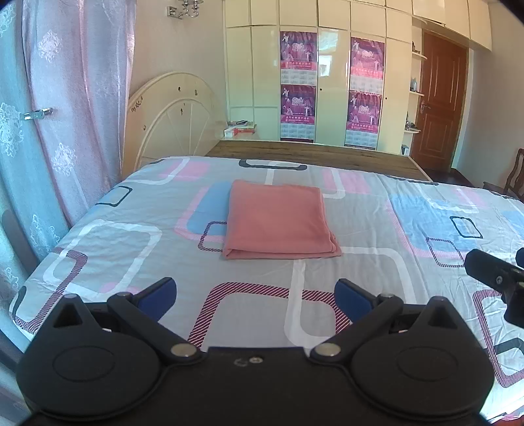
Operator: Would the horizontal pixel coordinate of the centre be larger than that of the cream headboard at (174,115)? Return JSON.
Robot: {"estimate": "yes"}
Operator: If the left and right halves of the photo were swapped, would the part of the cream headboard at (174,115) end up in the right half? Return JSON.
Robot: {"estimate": "yes"}
